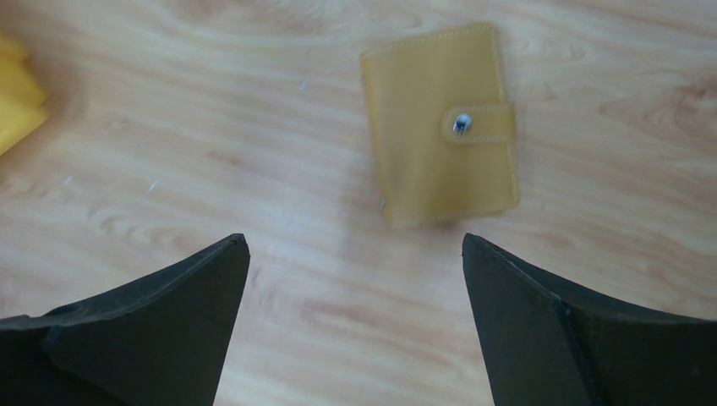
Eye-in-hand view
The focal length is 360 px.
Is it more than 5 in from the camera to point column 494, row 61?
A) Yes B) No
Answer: A) Yes
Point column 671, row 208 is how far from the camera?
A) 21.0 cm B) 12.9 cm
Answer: A) 21.0 cm
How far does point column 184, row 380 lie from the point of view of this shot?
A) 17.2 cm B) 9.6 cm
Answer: B) 9.6 cm
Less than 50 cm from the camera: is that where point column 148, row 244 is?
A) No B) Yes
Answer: B) Yes
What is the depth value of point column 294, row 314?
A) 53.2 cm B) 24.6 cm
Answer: B) 24.6 cm
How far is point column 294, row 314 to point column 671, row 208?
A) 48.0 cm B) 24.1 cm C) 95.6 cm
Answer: B) 24.1 cm
